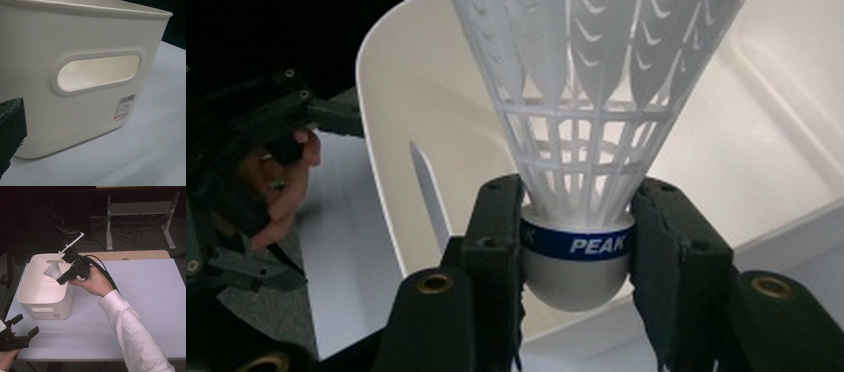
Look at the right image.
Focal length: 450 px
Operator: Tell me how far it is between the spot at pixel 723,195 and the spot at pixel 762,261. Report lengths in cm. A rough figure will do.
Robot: 12 centimeters.
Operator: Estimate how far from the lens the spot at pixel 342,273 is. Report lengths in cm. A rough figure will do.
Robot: 34 centimeters.
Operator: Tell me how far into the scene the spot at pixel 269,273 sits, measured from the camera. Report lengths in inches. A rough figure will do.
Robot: 8 inches.
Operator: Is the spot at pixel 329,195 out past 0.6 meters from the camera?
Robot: No.
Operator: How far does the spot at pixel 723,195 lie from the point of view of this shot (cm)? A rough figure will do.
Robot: 29 centimeters.
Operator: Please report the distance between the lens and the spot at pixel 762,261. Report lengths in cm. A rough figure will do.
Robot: 17 centimeters.
